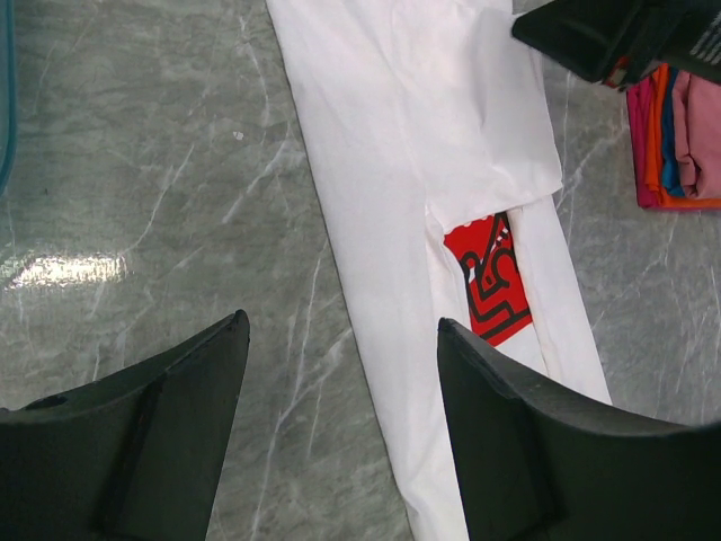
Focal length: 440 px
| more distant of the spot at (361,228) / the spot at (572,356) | spot at (572,356) |
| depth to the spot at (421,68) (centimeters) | 41.1 |
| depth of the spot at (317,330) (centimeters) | 34.3 |
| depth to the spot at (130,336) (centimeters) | 27.8 |
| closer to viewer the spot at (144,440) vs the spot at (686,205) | spot at (144,440) |
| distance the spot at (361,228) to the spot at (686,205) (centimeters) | 50.3 |
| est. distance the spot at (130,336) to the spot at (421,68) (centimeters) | 33.7 |
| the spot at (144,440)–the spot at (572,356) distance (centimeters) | 50.2 |
